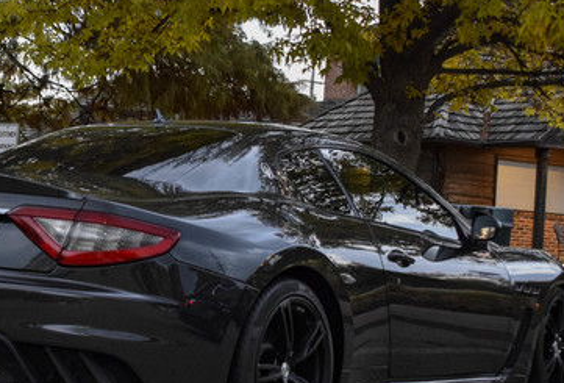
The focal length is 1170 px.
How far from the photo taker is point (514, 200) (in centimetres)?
2679

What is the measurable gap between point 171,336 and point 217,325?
20 centimetres

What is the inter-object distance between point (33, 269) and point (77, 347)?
1.12ft

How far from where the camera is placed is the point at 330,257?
504cm

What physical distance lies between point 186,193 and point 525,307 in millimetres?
2715

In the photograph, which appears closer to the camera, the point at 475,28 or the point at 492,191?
the point at 475,28

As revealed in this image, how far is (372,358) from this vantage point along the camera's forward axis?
5.31 metres

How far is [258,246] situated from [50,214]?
848 mm

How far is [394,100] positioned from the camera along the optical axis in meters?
11.8

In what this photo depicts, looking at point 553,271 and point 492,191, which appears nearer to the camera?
point 553,271

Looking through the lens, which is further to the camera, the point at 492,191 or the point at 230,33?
the point at 492,191

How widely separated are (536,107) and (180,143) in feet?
35.0

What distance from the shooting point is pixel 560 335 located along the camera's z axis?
290 inches

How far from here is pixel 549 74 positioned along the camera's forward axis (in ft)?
43.0

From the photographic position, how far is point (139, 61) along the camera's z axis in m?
11.9

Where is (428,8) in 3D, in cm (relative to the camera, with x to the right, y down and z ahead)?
(141, -176, 1139)

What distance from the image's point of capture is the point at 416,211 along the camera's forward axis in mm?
6140

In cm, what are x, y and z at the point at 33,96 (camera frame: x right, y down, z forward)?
(-399, -153, 1865)

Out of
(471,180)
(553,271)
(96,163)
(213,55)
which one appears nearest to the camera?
(96,163)

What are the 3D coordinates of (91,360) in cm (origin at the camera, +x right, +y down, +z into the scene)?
(-69, 61, 422)

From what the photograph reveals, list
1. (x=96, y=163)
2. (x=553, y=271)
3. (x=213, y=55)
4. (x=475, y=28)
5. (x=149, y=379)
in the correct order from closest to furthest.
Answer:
(x=149, y=379) → (x=96, y=163) → (x=553, y=271) → (x=475, y=28) → (x=213, y=55)

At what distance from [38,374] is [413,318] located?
6.75 ft

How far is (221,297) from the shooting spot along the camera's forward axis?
174 inches
